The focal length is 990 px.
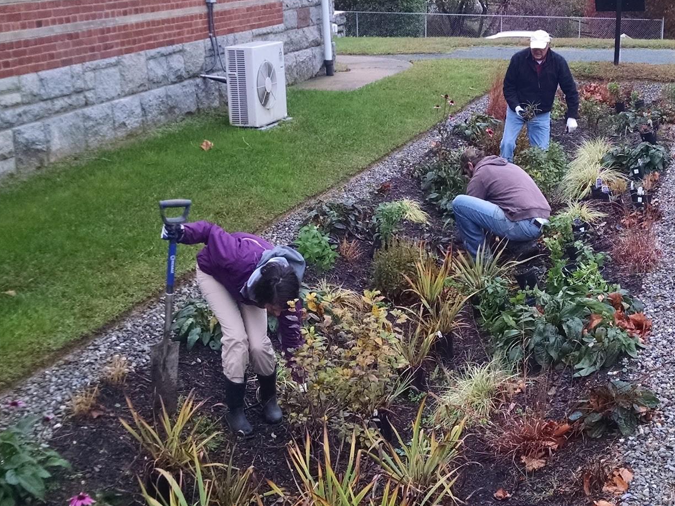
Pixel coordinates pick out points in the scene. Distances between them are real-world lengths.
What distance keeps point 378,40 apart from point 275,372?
62.6ft

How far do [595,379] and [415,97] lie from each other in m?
9.05

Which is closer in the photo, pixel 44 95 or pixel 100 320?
pixel 100 320

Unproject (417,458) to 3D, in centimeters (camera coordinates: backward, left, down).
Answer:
(-464, -38, 98)

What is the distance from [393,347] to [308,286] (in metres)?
1.42

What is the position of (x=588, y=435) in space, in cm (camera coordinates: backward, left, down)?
(-504, -132, 96)

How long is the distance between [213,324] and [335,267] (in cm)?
155

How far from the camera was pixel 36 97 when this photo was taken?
32.6 feet

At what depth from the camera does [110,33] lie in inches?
436

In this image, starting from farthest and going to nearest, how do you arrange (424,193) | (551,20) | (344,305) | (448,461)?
(551,20) > (424,193) > (344,305) > (448,461)

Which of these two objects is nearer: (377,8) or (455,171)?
(455,171)

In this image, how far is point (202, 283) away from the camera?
526 centimetres

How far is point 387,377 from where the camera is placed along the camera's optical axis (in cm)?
540

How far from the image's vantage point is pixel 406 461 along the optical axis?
485 centimetres

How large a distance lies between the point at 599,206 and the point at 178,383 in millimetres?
5048

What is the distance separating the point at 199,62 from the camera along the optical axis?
1277 cm

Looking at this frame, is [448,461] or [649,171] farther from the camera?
[649,171]

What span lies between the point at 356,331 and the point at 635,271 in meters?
3.02

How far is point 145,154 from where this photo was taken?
416 inches

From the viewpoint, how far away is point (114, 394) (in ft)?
18.6

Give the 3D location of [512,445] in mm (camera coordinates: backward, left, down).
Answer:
(-5008, -903, 996)

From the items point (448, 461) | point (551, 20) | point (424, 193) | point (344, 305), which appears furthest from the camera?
point (551, 20)

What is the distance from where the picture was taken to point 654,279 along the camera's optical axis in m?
7.33
